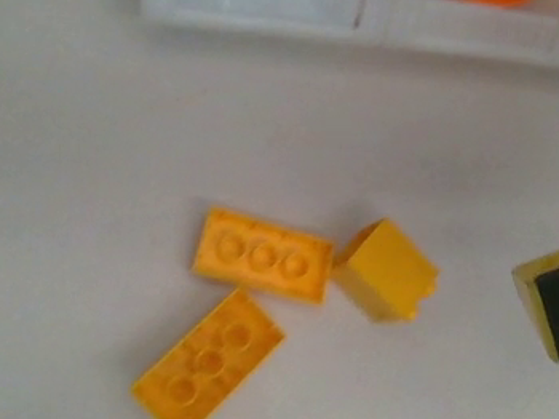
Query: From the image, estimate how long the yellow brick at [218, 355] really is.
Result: ~61 mm.
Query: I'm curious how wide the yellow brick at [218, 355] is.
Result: ~31 mm.
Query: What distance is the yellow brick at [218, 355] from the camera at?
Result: ~268 mm.
